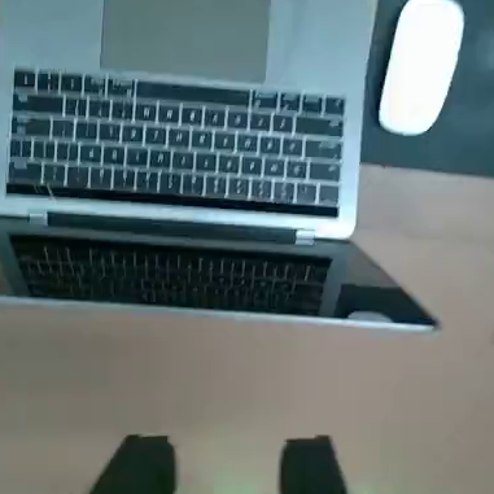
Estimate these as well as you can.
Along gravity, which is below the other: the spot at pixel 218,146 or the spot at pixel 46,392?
the spot at pixel 46,392
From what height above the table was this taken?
51.2 cm
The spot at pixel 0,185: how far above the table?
8.0 cm
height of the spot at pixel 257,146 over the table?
6.8 cm
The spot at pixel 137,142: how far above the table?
7.0 cm
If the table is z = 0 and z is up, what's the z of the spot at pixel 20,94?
5.8 cm
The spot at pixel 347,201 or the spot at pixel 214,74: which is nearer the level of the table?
the spot at pixel 214,74
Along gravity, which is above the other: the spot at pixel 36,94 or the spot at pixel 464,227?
the spot at pixel 36,94
